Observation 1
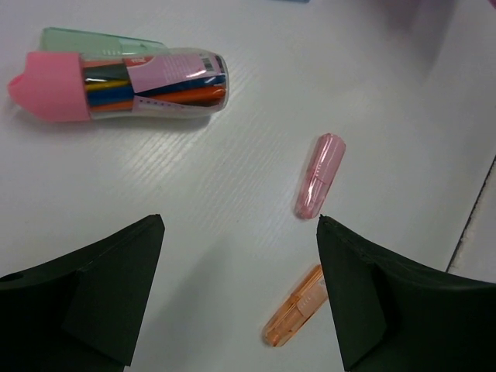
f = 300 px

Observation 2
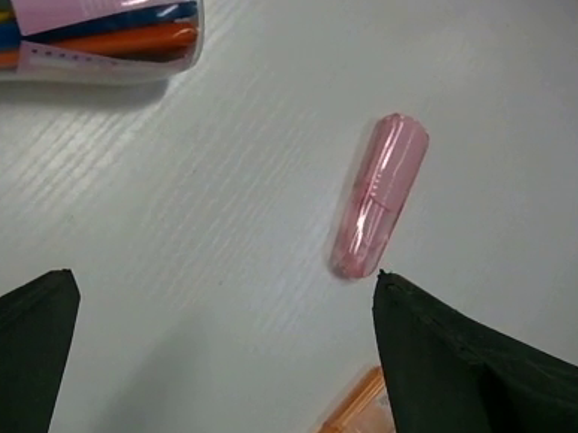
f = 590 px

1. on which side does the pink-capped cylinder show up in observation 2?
right
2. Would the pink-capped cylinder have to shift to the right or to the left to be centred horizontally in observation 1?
left
